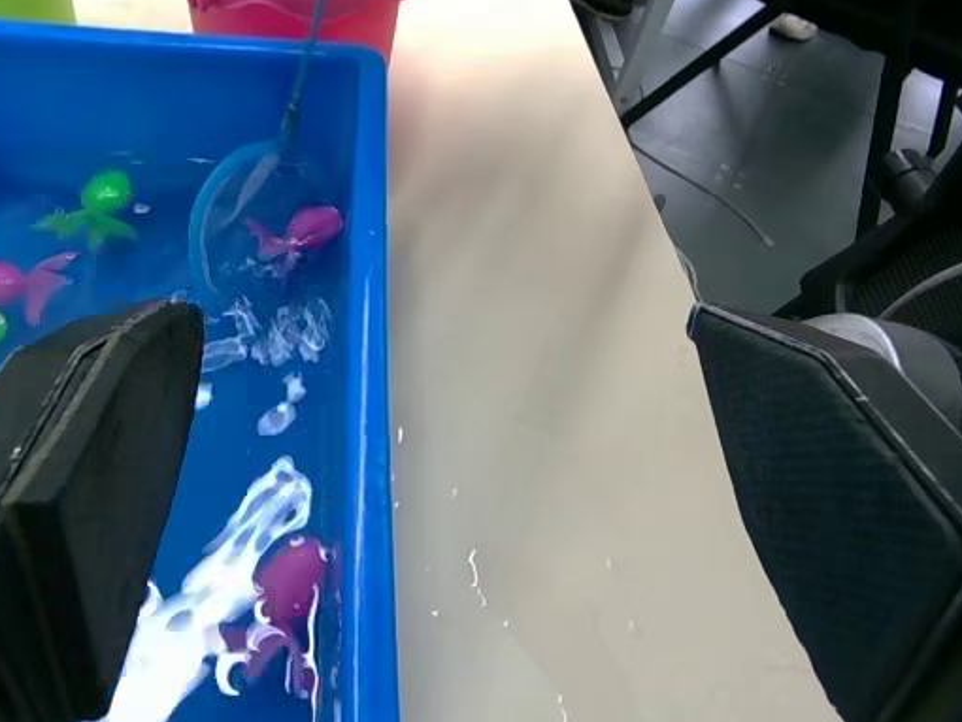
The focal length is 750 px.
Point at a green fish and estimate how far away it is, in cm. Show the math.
Pixel: (108, 195)
Edge pixels: (37, 228), (131, 201)
Apparent size = √((131 - 37)² + (228 - 201)²) = 98 px
Physical size ≈ 3.4 cm
Distance from the camera = focal length · physical size / apparent size = 750 · 3.4 / 98 = 26.0 cm
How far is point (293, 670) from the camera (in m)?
0.177
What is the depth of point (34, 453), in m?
0.060
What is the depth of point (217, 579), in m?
0.188
